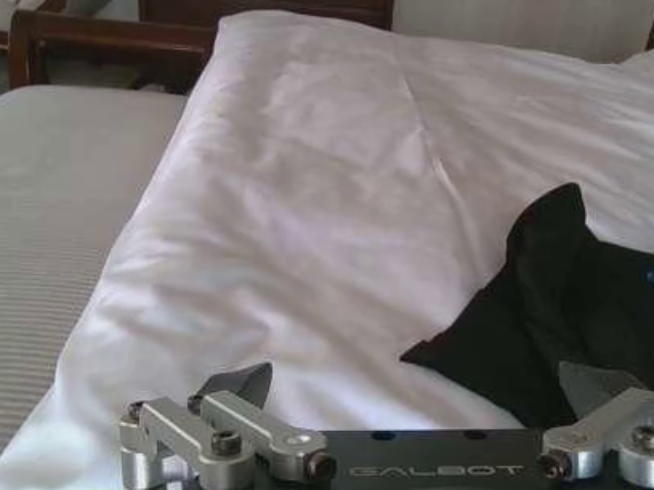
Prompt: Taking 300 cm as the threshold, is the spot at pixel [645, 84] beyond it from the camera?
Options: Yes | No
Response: No

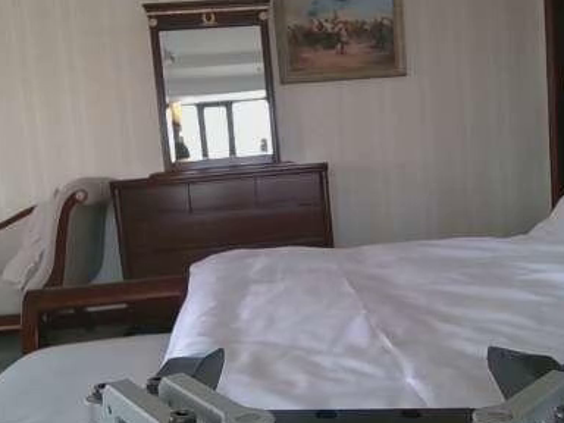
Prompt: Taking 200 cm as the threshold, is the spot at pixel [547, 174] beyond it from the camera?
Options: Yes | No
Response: Yes

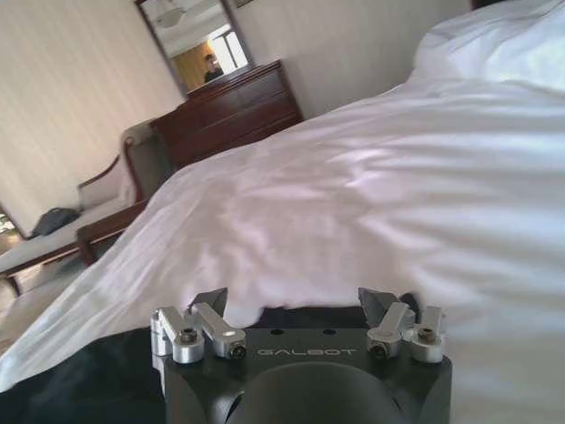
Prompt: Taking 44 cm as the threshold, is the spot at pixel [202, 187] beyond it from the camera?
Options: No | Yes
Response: Yes

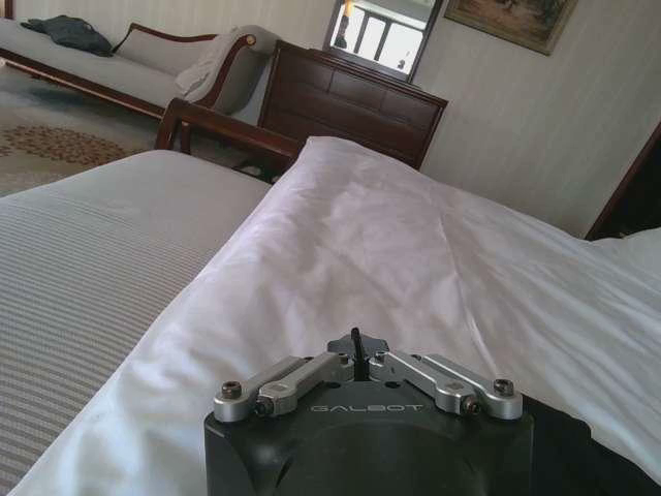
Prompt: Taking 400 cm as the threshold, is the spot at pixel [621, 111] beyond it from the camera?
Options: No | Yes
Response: No

